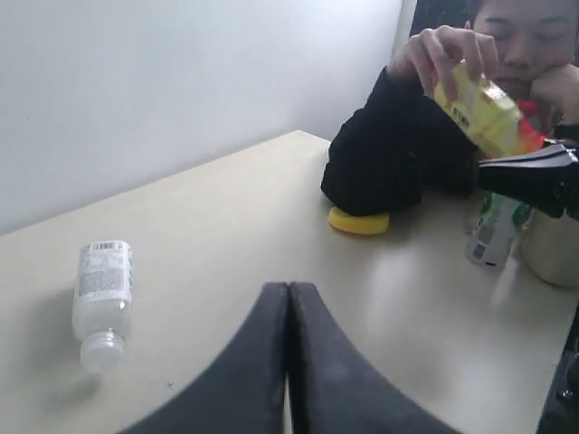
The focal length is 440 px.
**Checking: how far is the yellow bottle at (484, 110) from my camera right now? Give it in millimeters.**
446 mm

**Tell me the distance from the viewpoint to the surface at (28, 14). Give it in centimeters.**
57.8 cm

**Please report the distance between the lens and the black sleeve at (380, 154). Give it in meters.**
0.693 m

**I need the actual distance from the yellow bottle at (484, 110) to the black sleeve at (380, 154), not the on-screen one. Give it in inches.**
10.0 in

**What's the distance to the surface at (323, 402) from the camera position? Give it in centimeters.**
6.6 cm

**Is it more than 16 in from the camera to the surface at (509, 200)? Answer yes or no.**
yes

